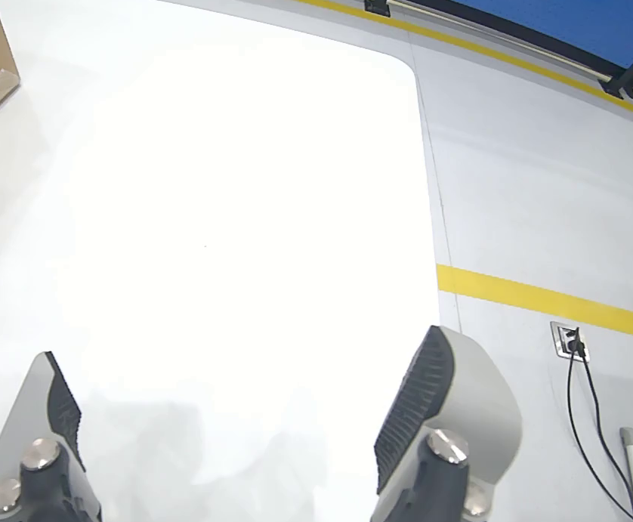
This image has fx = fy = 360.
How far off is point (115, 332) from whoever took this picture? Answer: 188 mm.
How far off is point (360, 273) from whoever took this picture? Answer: 256 mm.
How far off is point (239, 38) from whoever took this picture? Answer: 388 mm.
